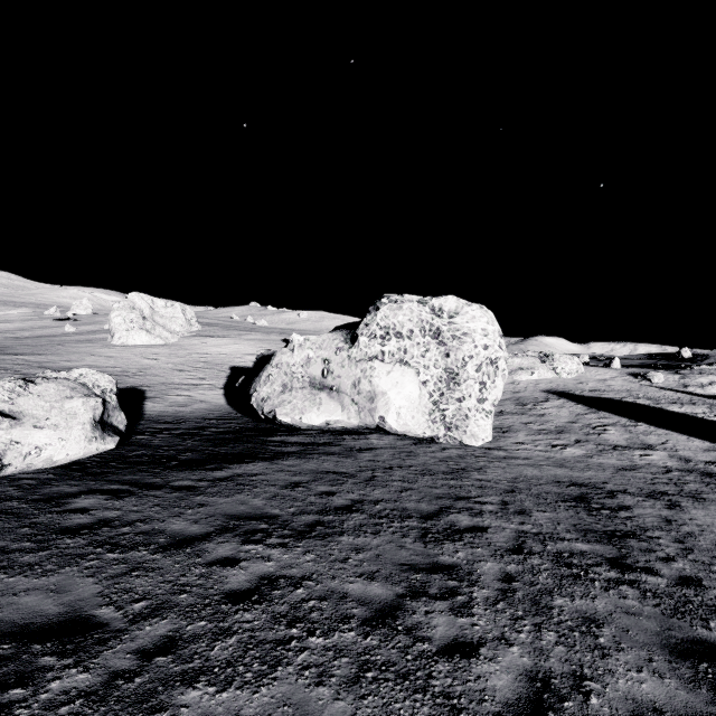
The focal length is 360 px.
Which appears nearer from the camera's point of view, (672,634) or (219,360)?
(672,634)

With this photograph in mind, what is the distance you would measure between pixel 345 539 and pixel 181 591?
3263 millimetres

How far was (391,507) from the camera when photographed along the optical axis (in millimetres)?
9695

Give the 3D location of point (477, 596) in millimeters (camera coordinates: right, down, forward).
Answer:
(2045, 4100, 6145)

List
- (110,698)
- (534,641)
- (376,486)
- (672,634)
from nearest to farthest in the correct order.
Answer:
(110,698) → (534,641) → (672,634) → (376,486)

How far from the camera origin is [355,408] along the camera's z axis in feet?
56.9

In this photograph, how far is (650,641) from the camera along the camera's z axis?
546cm

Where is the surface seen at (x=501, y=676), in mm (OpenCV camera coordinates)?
(1834, 4060, 4566)

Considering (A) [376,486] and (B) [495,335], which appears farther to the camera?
(B) [495,335]

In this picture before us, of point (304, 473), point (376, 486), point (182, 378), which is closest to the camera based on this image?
point (376, 486)

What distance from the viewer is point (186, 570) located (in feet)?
20.1

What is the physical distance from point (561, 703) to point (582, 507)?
7925 millimetres

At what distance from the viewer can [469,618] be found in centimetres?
559

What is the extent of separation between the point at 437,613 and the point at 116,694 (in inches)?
168

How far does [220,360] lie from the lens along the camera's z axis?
4512 cm

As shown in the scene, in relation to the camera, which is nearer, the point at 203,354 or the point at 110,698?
the point at 110,698

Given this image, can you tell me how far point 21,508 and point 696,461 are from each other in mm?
25217

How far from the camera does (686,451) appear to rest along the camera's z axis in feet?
60.8

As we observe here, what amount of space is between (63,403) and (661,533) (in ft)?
58.7

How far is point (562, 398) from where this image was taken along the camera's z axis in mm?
29469

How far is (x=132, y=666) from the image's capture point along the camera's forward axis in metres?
4.19

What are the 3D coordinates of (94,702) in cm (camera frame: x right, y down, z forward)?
(-274, 358, 373)

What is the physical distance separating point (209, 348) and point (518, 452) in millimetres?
44366
